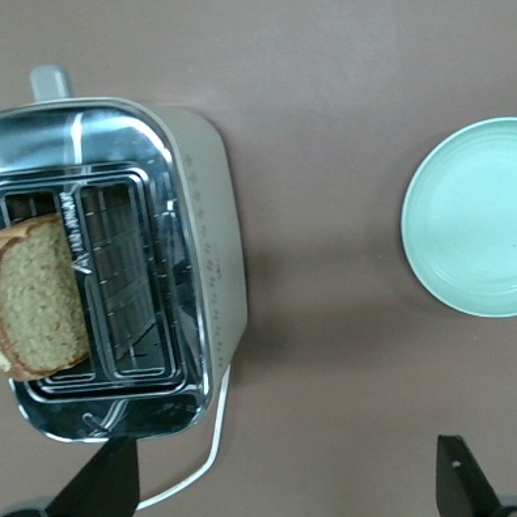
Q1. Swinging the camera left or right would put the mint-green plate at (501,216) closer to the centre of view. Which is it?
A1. right

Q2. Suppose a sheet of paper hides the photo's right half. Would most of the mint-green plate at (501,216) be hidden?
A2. yes

